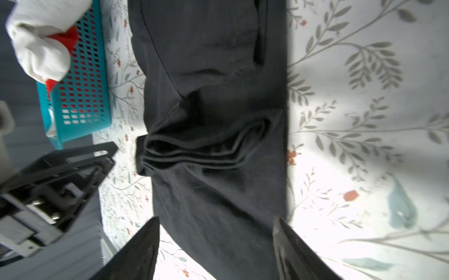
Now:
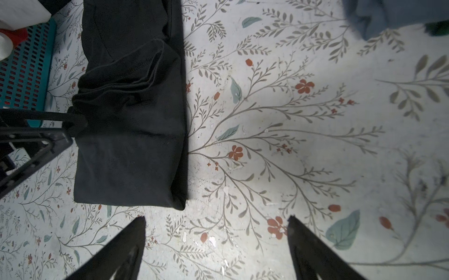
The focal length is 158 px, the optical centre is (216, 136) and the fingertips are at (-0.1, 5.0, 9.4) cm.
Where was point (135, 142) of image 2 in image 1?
[215, 213]
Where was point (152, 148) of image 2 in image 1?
[240, 237]
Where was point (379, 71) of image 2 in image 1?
out of view
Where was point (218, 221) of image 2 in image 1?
out of view
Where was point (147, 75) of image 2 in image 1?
[233, 151]
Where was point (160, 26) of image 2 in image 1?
[246, 48]
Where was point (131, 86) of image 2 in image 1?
[211, 161]
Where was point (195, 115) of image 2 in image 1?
[302, 205]
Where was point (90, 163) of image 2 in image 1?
[166, 209]
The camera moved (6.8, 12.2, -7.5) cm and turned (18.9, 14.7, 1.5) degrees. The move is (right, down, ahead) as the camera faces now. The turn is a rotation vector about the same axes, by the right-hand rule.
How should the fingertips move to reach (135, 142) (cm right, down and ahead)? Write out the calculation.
Same point in image 1: (215, 213)
Lens distortion: small
Without the rotation = (215, 213) rotated by (-18.9, -14.7, -1.5) degrees = (170, 300)
Parallax in y = 300 - 142 = 158 px
Pixels from centre = 300 - 136 = 164 px
Depth = (focal length * move down - pixels from centre * move ahead) / parallax = (158 * 12.2 - 164 * (-7.5)) / 158 = (1927.6 - (-1230)) / 158 = 3157.6 / 158 = 20.0 cm
Right of the camera = (x - centre x) * depth / focal length = (135 - 216) * 20.0 / 158 = -10.3 cm
Down from the camera = (y - centre y) * depth / focal length = (142 - 136) * 20.0 / 158 = 0.8 cm
Offset = (right, down, depth) - fingertips = (-10.3, 0.8, 20.0) - (-0.1, 5.0, 9.4) = (-10.2, -4.2, 10.6) cm
Between the fingers? no
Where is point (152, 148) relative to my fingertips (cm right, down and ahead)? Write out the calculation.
Same point in image 1: (240, 237)
Lens distortion: small
Without the rotation = (240, 237) rotated by (-18.9, -14.7, -1.5) degrees = (204, 332)
Parallax in y = 332 - 148 = 184 px
Pixels from centre = 332 - 136 = 196 px
Depth = (focal length * move down - pixels from centre * move ahead) / parallax = (158 * 12.2 - 196 * (-7.5)) / 184 = (1927.6 - (-1470)) / 184 = 3397.6 / 184 = 18.5 cm
Right of the camera = (x - centre x) * depth / focal length = (152 - 216) * 18.5 / 158 = -7.5 cm
Down from the camera = (y - centre y) * depth / focal length = (148 - 136) * 18.5 / 158 = 1.4 cm
Offset = (right, down, depth) - fingertips = (-7.5, 1.4, 18.5) - (-0.1, 5.0, 9.4) = (-7.4, -3.6, 9.1) cm
Between the fingers? no
